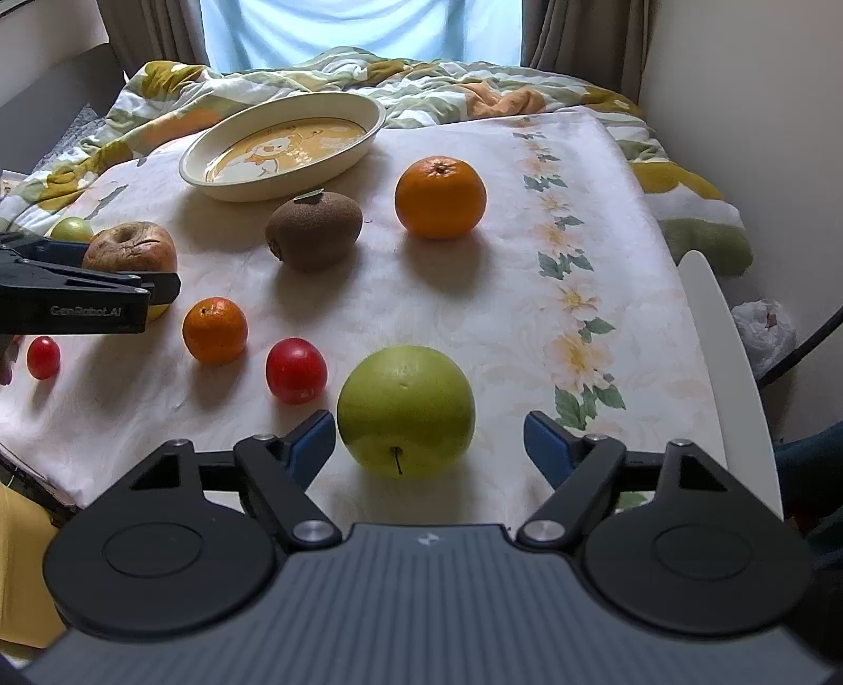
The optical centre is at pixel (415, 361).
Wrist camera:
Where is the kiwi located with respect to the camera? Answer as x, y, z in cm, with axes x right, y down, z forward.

-6.2, -5.3, 21.0

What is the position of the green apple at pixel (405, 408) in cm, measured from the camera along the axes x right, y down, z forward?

-0.7, 2.9, 13.2

